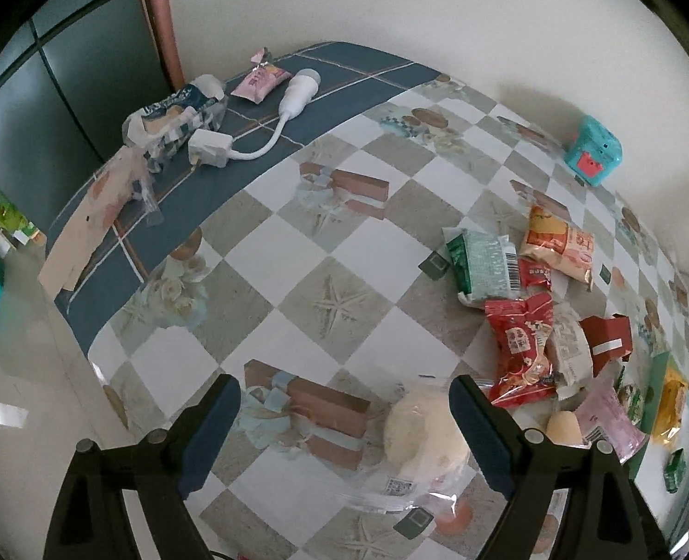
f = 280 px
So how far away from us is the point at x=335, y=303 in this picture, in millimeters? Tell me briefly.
From the viewpoint of this photo, the point at x=335, y=303 is 213mm away.

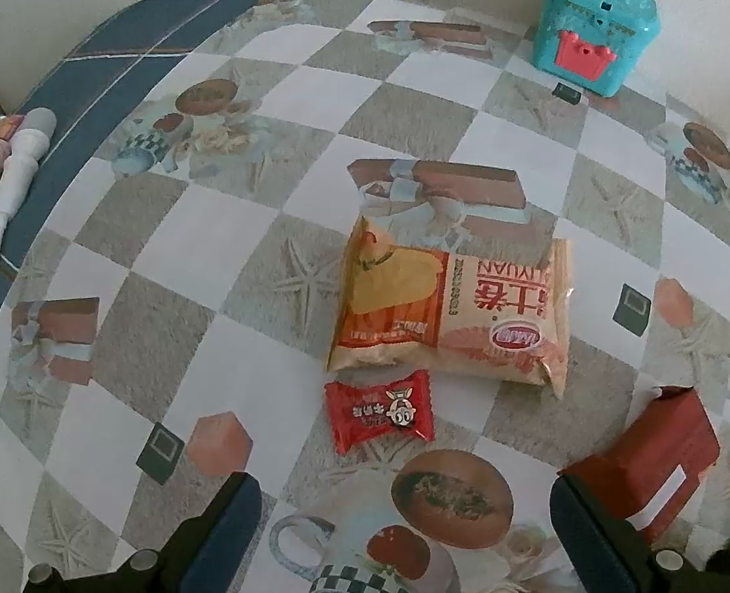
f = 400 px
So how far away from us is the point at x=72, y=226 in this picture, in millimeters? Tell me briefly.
From the viewpoint of this photo, the point at x=72, y=226 is 220mm away.

